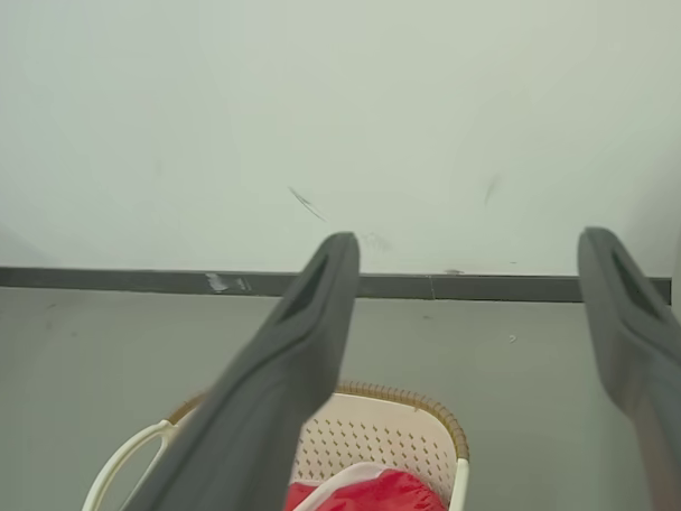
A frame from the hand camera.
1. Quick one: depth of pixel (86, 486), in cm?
72.5cm
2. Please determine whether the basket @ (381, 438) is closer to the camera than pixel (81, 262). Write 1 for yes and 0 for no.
1
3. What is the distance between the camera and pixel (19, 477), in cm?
76.5cm
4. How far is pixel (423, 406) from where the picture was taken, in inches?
19.2in
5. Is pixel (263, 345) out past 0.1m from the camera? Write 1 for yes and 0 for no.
0
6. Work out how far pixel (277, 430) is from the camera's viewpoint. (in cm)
7.8cm
